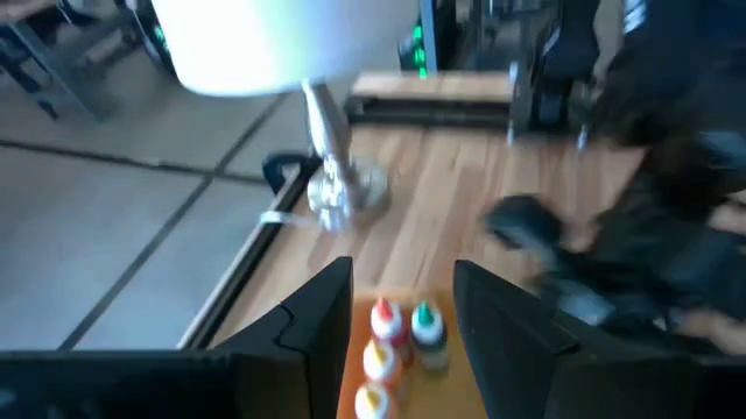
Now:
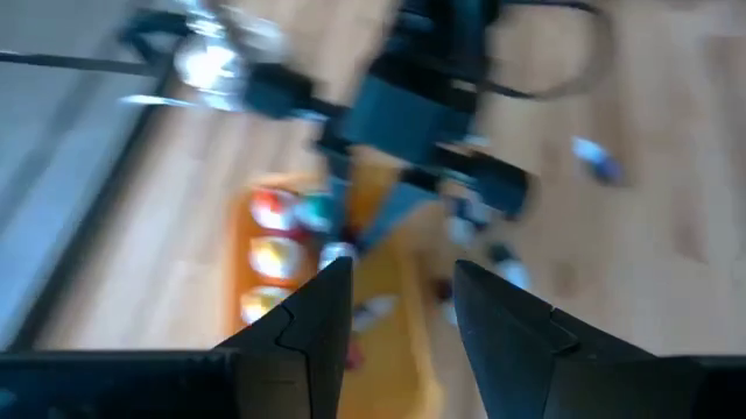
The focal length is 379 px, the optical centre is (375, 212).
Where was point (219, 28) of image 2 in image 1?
[343, 171]
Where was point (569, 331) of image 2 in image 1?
on the gripper
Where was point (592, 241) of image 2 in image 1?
hidden
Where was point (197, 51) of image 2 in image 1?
[324, 182]
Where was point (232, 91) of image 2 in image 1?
[345, 216]
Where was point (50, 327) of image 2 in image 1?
hidden
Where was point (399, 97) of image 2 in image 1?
moved
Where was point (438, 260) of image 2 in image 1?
hidden
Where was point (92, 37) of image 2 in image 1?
[218, 153]
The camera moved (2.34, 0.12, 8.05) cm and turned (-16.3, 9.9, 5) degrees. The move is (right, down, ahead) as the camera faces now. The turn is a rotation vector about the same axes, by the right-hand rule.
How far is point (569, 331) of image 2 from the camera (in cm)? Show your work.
Same point in image 1: it moves with the camera, so can't triangulate
Depth ≈ 6.6 cm
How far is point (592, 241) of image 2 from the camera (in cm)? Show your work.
Same point in image 1: hidden, so can't triangulate
Depth ≈ 34.4 cm
